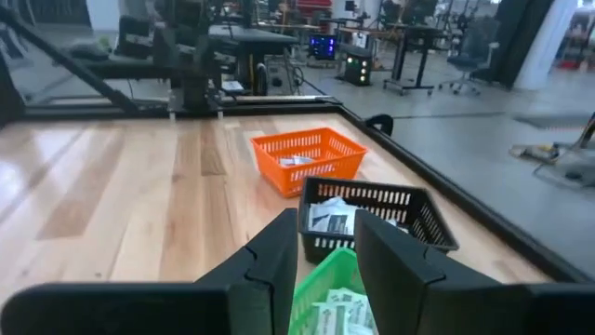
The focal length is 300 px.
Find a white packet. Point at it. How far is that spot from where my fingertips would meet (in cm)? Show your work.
Where the fingertips would meet: pixel (328, 220), depth ~ 10.9 cm
White packet: pixel (331, 313), depth ~ 23.3 cm
Forward = object depth - fingertip depth = 23.3 - 10.9 = 12.4 cm
Right of the fingertips ~ 1.4 cm
Down from the fingertips ~ 9.3 cm
Total distance = sqrt(forward**2 + right**2 + down**2) = sqrt(12.4**2 + 1.4**2 + 9.3**2) = 15.6 cm
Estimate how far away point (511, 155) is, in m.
2.311
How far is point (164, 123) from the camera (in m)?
0.633
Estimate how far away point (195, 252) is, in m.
0.312
